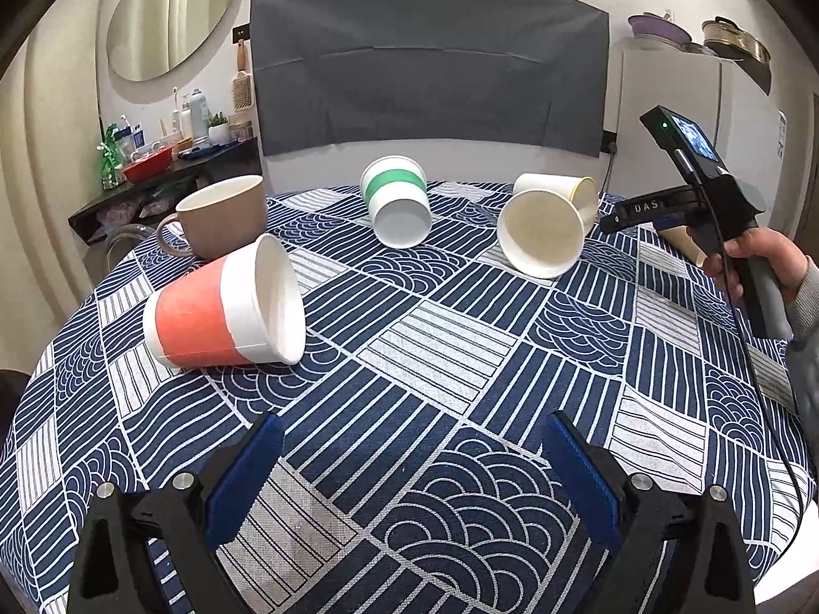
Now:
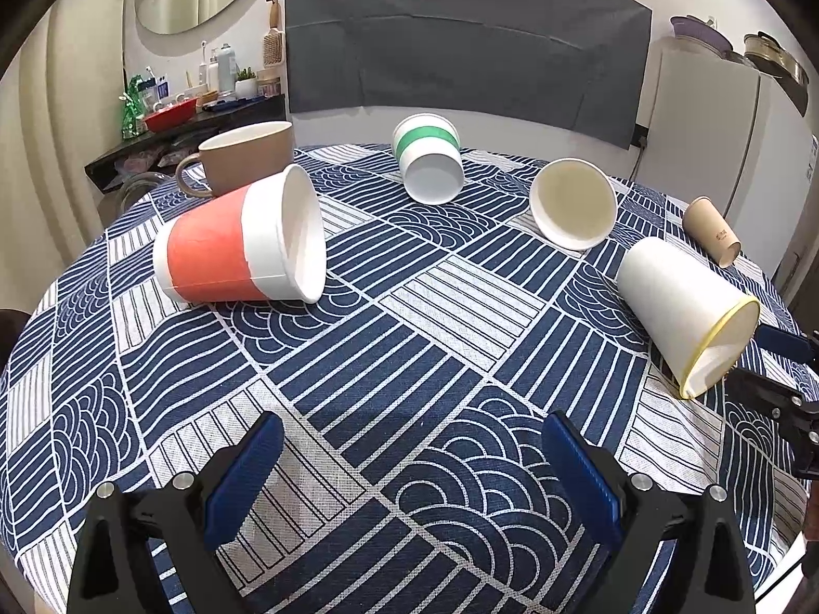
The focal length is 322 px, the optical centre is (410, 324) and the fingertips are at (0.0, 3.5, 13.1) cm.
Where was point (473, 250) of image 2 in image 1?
[445, 292]
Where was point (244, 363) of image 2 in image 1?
[238, 424]
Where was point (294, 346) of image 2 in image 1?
[282, 405]
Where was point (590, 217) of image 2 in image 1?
[558, 242]
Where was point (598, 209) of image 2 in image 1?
[565, 233]
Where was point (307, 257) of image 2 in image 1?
[286, 321]
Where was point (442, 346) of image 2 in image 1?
[418, 394]
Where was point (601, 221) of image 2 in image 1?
[570, 245]
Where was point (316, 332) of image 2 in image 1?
[301, 391]
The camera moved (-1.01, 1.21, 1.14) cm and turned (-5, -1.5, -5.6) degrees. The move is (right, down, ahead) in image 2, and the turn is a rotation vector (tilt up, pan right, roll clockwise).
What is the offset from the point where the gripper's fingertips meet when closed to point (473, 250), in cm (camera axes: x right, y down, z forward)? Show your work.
Same point in image 1: (445, 292)
Lens distortion: too large to triangulate
Depth by eye ~ 22.5 cm
Right of the camera ~ 4.6 cm
Down from the camera ~ -5.4 cm
From the fingertips = (right, down, depth) - fingertips = (4.6, -5.4, 22.5) - (0.0, 3.5, 13.1) = (4.6, -8.9, 9.4) cm
Between the fingers? no
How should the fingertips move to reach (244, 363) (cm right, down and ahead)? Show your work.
Same point in image 1: (238, 424)
Lens distortion: too large to triangulate
Depth by eye ~ 14.3 cm
Right of the camera ~ -8.2 cm
Down from the camera ~ 1.9 cm
From the fingertips = (right, down, depth) - fingertips = (-8.2, 1.9, 14.3) - (0.0, 3.5, 13.1) = (-8.2, -1.6, 1.2) cm
Between the fingers? no
